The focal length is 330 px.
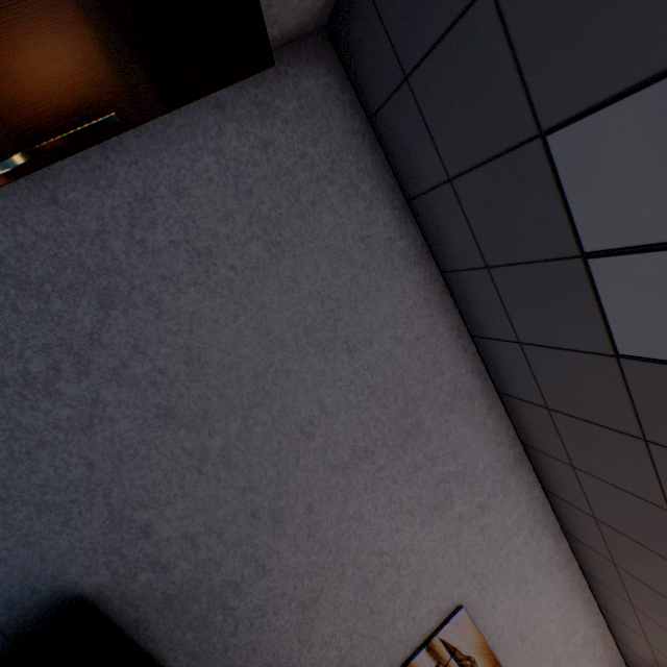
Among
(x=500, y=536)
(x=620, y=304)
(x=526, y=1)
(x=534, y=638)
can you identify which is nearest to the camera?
(x=526, y=1)

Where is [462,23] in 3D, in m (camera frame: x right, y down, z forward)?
(0.47, -1.13, 1.22)

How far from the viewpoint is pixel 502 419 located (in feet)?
8.23

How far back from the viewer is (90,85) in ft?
3.63

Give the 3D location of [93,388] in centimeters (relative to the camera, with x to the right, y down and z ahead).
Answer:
(-115, 26, 159)

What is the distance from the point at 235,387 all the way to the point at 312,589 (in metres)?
1.40

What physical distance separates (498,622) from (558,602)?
26.8 inches

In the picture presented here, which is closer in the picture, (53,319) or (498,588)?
(53,319)

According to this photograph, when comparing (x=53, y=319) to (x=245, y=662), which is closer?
(x=53, y=319)

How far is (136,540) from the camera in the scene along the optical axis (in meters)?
1.72

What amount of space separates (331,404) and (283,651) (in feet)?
5.17

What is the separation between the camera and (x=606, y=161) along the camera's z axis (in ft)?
3.61

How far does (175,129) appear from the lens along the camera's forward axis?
5.27 feet

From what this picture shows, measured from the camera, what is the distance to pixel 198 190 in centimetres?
167

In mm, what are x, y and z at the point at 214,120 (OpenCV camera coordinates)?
(-594, -1060, 1659)

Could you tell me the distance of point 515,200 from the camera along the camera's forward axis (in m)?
1.45

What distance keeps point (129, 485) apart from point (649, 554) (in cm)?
309

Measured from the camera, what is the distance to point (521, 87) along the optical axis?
1.18 metres

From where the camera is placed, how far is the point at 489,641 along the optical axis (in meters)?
2.69

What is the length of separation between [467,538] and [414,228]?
229 cm

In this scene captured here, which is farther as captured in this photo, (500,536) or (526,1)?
(500,536)

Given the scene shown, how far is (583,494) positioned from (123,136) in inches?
136

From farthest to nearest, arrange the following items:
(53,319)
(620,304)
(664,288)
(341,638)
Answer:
1. (341,638)
2. (53,319)
3. (620,304)
4. (664,288)
